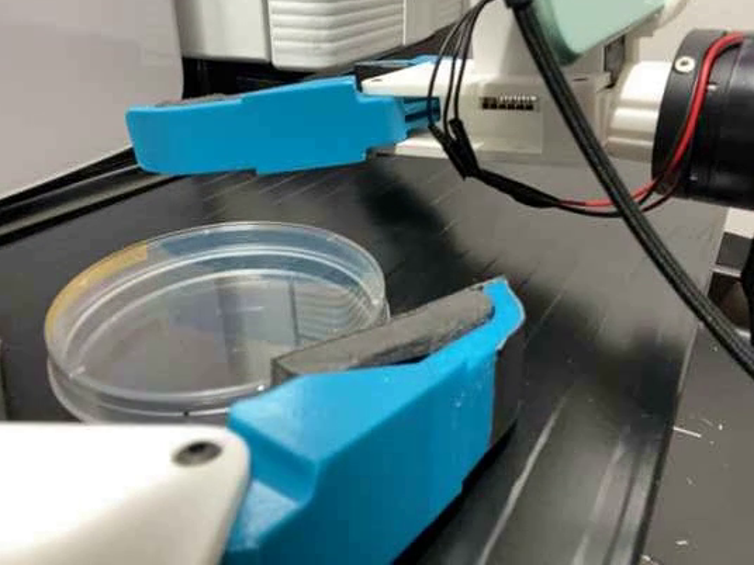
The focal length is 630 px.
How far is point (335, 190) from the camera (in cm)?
32.3
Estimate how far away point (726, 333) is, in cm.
15.0
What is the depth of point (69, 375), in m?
0.153
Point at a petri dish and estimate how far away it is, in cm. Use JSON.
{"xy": [213, 318], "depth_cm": 19.4}
